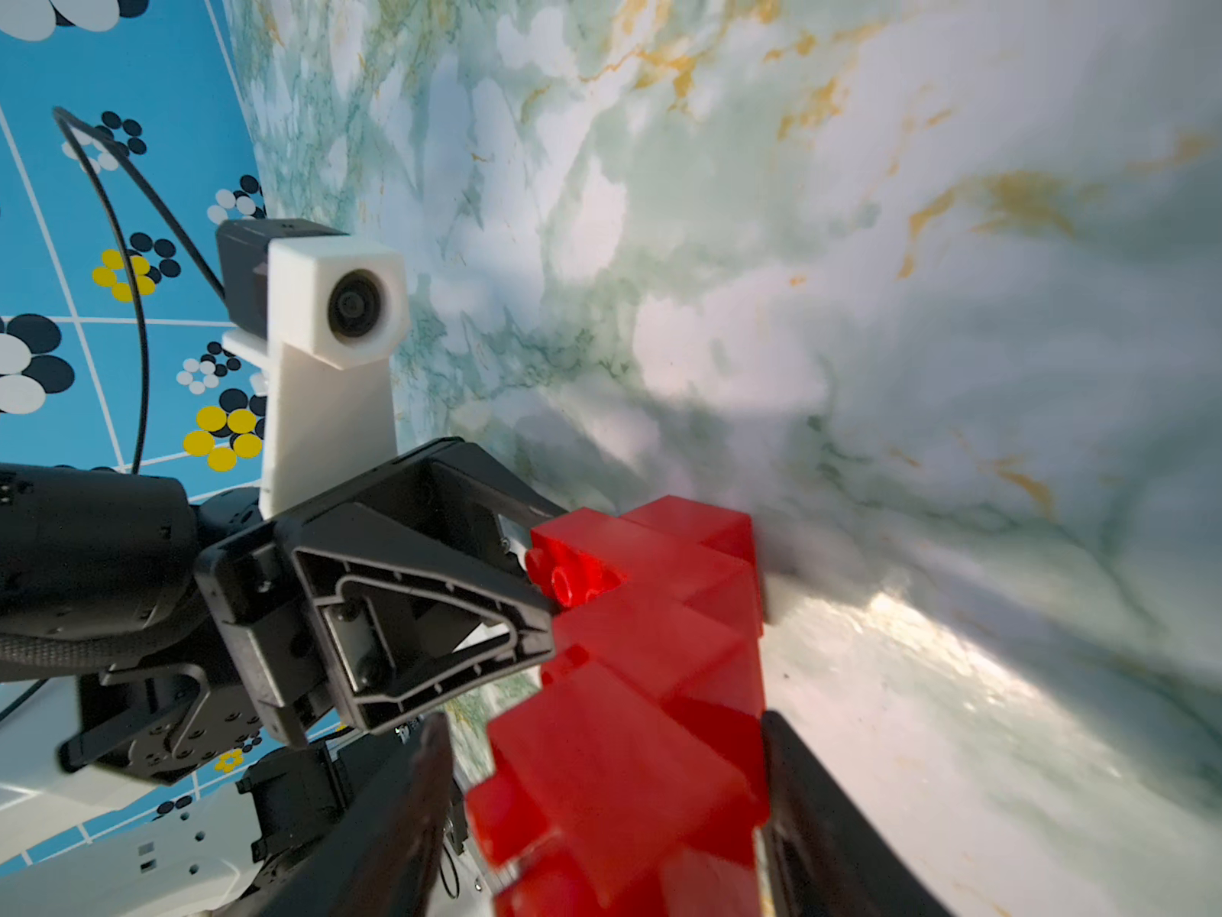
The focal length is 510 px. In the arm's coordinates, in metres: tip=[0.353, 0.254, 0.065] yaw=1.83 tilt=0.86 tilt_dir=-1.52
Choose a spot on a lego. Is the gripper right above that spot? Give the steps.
Lego: at (628, 763)
Where the gripper would land: (759, 617)
Offset right in the picture: about 0.018 m (measured in the arm's xy plane; from this camera angle, the point appears left of the landing spot)
Offset up in the picture: about 0.016 m (measured in the arm's xy plane; from this camera angle, the point appears below the landing spot)
Picture right, in the arm's axes = (cos(yaw), sin(yaw)) = (cos(1.83), sin(1.83)) = (-0.256, 0.967)
Picture up, in the arm's axes = (-sin(yaw), cos(yaw)) = (-0.967, -0.256)
Move = offset right * picture right + offset up * picture up = 0.018 * (-0.256, 0.967) + 0.016 * (-0.967, -0.256) = (-0.020, 0.013) m
New position = tip + move = (0.353, 0.254) + (-0.020, 0.013) = (0.333, 0.267) m
Length of the move = sqrt((-0.020)^2 + 0.013^2) = 0.024 m
Lined up (within 0.02 m)? 0.024 >= 0.02, so no
